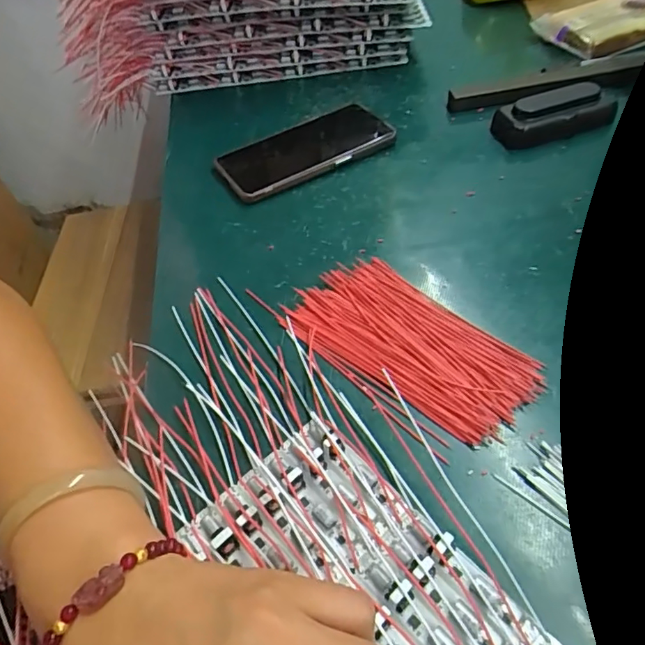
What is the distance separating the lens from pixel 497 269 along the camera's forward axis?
0.366 metres

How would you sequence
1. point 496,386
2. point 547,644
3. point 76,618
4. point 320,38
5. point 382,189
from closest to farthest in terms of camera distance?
point 76,618, point 547,644, point 496,386, point 382,189, point 320,38

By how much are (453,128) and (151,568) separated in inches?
18.09

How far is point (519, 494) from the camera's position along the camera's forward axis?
26.2cm

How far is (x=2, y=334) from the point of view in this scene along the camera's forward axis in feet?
0.890

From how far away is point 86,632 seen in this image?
183 mm

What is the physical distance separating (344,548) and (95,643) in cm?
11.7

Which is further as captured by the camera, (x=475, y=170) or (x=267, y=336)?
(x=475, y=170)

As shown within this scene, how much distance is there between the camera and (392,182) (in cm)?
43.9

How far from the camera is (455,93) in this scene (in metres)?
0.497

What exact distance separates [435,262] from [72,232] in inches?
25.02

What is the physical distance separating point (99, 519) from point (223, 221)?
0.897ft

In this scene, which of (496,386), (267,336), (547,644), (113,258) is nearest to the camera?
(547,644)

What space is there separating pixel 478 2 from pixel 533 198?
14.84 inches

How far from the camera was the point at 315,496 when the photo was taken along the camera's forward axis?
26.9 cm

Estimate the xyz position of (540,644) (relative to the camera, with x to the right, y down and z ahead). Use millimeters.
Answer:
(95, 141, 219)

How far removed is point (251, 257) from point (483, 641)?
0.288 meters

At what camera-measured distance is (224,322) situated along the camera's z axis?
0.352 metres

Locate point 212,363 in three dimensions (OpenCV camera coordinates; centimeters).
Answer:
(-7.2, 2.7, 32.7)

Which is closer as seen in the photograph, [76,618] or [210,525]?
[76,618]

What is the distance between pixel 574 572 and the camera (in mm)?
240

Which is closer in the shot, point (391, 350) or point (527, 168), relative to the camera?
point (391, 350)

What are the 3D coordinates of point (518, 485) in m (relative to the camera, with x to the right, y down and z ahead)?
(0.104, 0.086, 0.265)
